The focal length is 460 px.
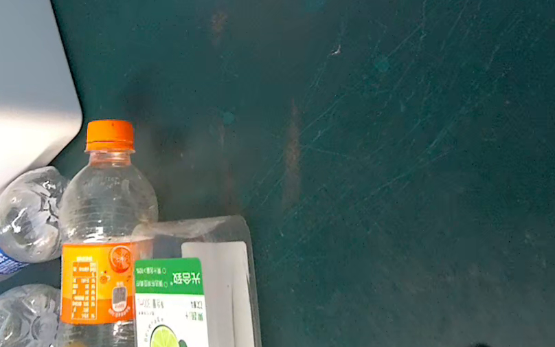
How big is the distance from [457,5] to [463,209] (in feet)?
0.279

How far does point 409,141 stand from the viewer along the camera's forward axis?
8.87 inches

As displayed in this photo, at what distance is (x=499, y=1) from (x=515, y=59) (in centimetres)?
2.5

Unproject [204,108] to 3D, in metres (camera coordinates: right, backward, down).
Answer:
(-0.048, -0.291, -0.040)

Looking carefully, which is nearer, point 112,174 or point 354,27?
point 354,27

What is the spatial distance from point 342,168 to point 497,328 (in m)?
0.089

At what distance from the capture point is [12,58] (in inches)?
12.48

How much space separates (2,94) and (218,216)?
0.173 metres

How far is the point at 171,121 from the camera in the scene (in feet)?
1.003

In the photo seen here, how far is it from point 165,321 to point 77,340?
5.8cm

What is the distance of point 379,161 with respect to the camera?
0.233 m

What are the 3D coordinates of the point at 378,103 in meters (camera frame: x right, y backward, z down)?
(0.048, -0.233, -0.034)

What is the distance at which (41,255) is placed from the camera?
12.49 inches

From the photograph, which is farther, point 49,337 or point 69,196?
point 49,337

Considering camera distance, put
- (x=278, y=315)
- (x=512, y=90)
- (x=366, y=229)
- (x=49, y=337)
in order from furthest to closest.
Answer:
(x=49, y=337) → (x=278, y=315) → (x=366, y=229) → (x=512, y=90)

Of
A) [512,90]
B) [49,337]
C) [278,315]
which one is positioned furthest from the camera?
[49,337]

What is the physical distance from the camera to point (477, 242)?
0.212 m

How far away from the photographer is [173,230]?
250 millimetres

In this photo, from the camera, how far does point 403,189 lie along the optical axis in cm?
22.7

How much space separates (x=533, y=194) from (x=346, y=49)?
0.102 meters

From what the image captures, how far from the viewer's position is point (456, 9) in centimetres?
21.4

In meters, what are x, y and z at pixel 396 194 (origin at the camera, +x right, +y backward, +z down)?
(0.054, -0.229, 0.007)
